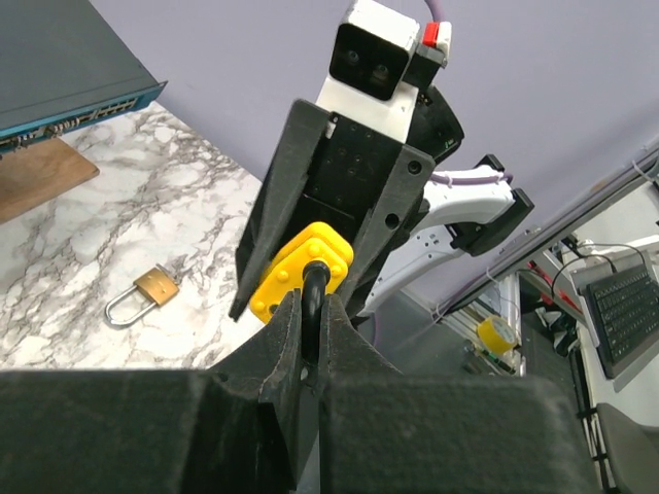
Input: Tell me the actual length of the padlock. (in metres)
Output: I'd guess 0.118 m.
